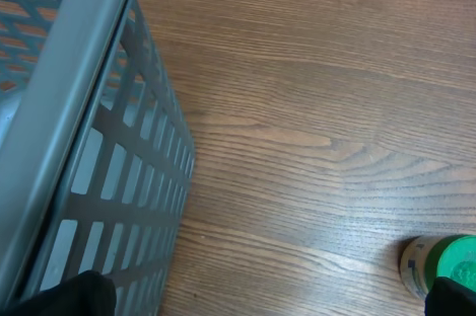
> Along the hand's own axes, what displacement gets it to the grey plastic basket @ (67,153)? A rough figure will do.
Left: 56 millimetres, up: 36 millimetres, forward: 17 millimetres.
